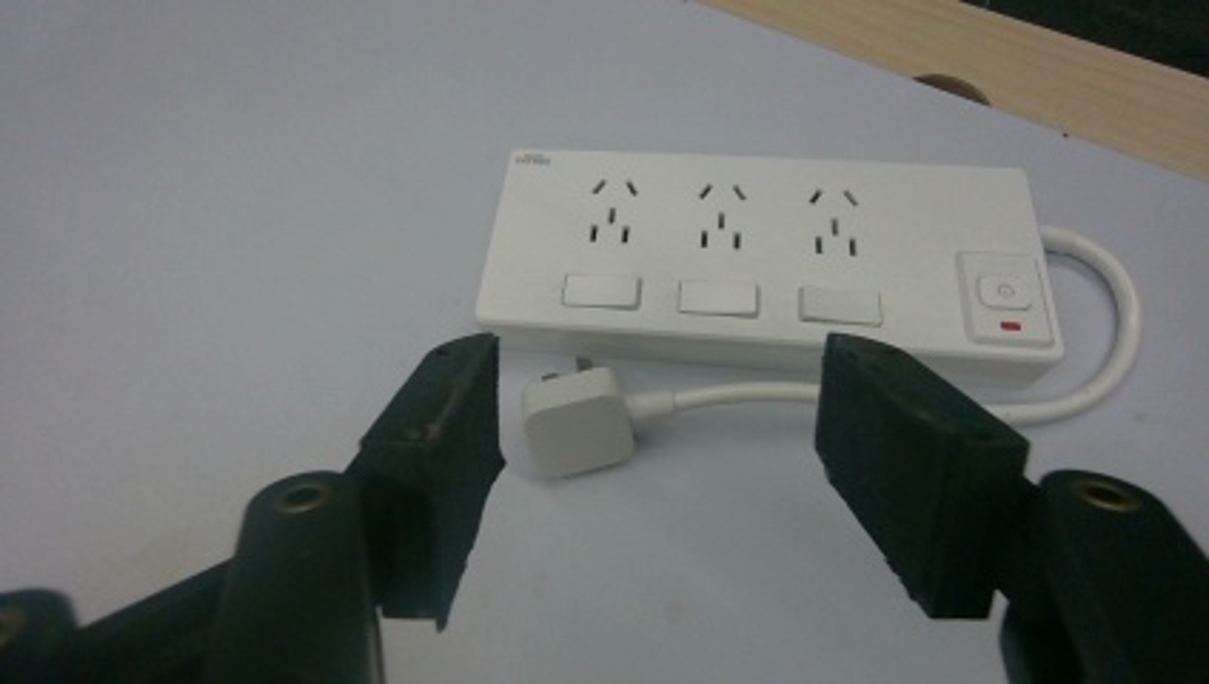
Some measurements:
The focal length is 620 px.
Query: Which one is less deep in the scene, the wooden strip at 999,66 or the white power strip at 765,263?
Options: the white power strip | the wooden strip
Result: the white power strip
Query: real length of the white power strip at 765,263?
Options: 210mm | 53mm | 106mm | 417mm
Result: 210mm
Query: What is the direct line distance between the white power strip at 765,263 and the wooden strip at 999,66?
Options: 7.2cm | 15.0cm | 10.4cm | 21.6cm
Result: 21.6cm
